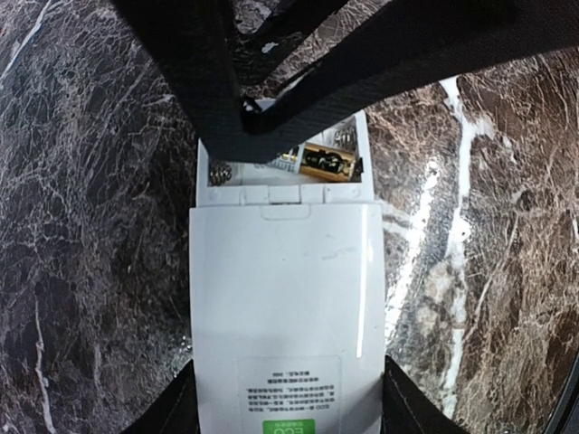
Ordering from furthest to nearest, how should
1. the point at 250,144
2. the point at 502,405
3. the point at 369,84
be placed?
1. the point at 502,405
2. the point at 250,144
3. the point at 369,84

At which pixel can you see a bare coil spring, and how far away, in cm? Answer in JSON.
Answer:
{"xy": [217, 170], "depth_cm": 9.3}

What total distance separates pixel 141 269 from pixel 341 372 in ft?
0.242

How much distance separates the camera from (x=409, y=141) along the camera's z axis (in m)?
0.104

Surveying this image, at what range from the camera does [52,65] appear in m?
0.112

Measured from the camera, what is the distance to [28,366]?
0.315 feet

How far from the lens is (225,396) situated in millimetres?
77

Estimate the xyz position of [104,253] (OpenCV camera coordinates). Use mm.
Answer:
(-65, 13, 101)

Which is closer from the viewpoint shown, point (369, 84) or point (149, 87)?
point (369, 84)

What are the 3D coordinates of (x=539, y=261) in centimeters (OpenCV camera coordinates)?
(10.8, 1.8, 9.8)

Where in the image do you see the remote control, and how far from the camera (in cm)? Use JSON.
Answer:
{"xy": [285, 289], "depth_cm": 8.1}

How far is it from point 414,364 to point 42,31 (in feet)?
0.787

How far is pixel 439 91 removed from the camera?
0.106 meters

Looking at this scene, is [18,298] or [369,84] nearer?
[369,84]

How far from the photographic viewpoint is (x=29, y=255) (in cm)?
10.1

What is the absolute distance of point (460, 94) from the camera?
10.6 centimetres

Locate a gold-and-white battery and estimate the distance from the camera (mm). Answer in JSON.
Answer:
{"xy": [324, 162], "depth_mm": 88}

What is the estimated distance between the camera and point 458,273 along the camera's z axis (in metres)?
0.098

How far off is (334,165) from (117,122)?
85 mm

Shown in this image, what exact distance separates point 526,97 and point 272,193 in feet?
0.420

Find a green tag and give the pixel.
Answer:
[289,425]
